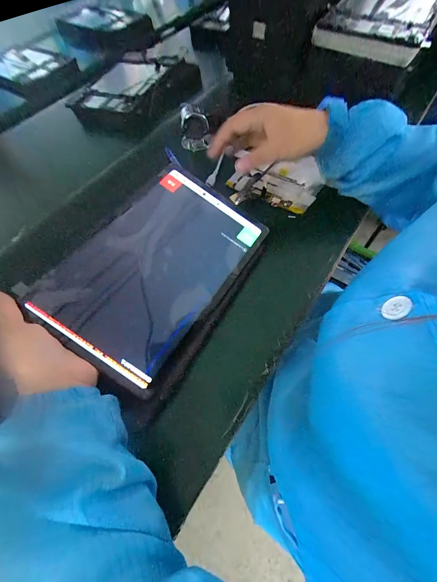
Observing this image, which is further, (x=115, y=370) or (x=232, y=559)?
(x=232, y=559)

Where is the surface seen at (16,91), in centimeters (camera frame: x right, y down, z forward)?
(-54.6, -53.9, 75.9)

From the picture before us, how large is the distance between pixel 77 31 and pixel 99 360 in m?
1.136

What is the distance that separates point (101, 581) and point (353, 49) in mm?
628

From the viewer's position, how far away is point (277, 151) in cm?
29.4

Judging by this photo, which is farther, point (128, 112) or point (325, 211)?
point (128, 112)

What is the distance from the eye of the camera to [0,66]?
805 millimetres

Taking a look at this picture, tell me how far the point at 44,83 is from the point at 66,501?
35.87 inches

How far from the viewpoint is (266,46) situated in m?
0.437

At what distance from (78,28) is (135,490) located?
4.020 feet

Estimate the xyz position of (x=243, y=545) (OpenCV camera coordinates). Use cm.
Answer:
(8.8, 86.6, 81.6)

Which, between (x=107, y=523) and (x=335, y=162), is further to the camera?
(x=335, y=162)

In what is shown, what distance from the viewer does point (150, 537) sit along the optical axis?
0.545 ft

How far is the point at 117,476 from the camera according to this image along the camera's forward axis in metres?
0.171

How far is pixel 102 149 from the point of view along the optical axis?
24.47 inches

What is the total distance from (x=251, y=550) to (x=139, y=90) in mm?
1316

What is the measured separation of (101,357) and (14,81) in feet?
2.928

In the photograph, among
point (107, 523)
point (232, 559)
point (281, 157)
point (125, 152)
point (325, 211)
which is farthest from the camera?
point (232, 559)

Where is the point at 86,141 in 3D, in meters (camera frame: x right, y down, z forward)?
(-0.291, -0.332, 0.607)

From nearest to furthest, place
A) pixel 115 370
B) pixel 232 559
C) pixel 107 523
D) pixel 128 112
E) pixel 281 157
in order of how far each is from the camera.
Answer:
pixel 107 523
pixel 115 370
pixel 281 157
pixel 128 112
pixel 232 559

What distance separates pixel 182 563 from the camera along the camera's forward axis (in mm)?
160

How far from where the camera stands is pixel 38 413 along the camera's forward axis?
181 mm

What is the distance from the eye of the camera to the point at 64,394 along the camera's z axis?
0.660 ft
